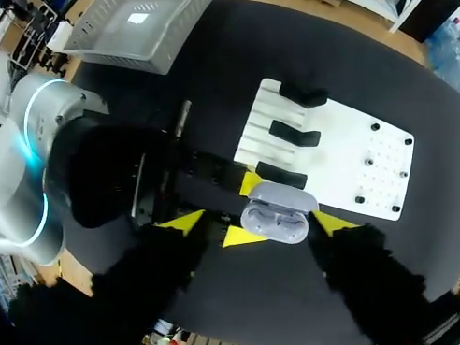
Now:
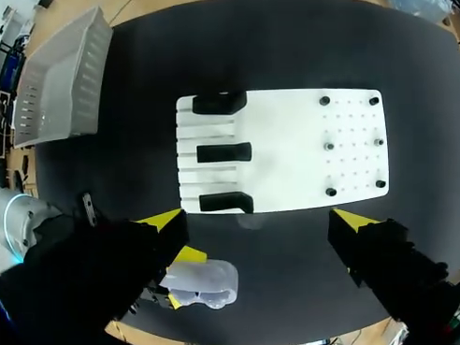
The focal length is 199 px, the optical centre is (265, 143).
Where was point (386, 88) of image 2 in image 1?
[419, 136]
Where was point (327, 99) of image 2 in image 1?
[377, 127]
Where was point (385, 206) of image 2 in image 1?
[393, 229]
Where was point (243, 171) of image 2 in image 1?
[299, 156]
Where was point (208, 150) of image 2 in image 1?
[281, 126]
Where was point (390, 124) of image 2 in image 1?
[415, 164]
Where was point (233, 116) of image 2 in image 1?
[306, 110]
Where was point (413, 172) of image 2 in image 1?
[421, 211]
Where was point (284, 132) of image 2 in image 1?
[340, 138]
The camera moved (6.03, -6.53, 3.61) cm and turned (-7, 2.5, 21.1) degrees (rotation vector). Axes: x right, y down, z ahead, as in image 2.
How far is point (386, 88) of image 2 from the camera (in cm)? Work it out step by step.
Match in image 1: (419, 136)
Lens distortion: too large to triangulate
Depth ~ 26.3 cm
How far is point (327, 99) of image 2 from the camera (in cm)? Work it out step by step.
Match in image 1: (377, 127)
Lens distortion: too large to triangulate
Depth ~ 24.2 cm
